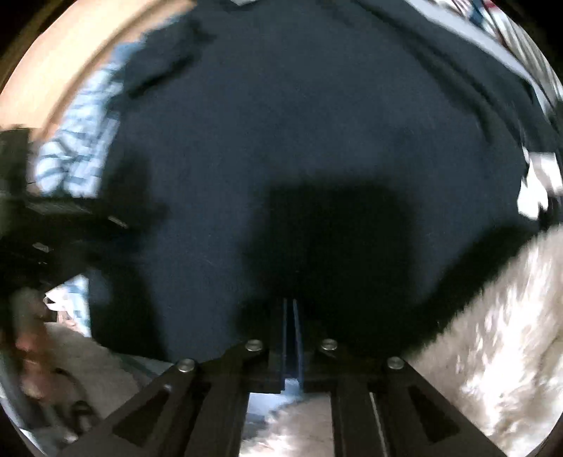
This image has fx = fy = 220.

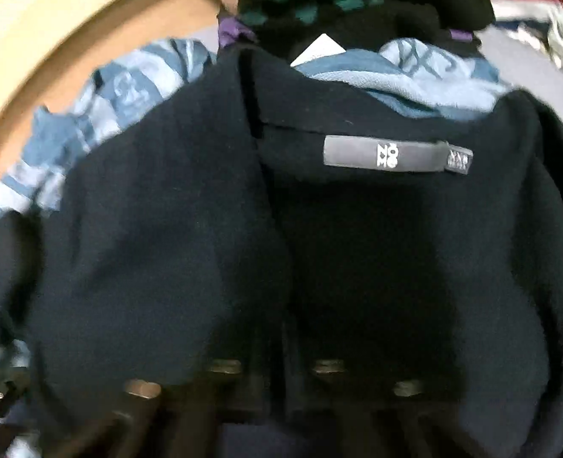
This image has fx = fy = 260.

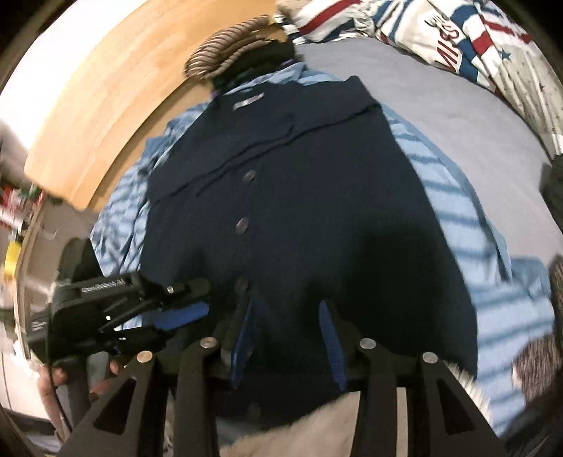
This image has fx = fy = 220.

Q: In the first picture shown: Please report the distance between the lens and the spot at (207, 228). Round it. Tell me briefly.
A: Roughly 18 cm from the viewpoint.
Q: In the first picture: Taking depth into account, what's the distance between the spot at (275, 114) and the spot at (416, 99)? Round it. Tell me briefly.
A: Roughly 14 cm in a straight line.
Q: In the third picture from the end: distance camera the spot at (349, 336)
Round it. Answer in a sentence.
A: The depth is 14 cm.
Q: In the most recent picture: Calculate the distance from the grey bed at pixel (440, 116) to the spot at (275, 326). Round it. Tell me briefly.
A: approx 40 cm
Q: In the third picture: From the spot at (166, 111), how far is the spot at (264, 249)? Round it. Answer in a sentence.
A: It comes to 60 cm.
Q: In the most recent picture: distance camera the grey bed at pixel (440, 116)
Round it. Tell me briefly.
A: Approximately 23 cm.
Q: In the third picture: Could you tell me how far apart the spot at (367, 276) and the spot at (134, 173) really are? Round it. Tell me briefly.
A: About 61 cm apart.
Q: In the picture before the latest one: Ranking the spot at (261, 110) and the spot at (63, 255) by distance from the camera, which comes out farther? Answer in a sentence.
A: The spot at (63, 255) lies farther out.
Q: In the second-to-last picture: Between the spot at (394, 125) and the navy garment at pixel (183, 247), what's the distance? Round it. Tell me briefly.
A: Looks like 11 cm.
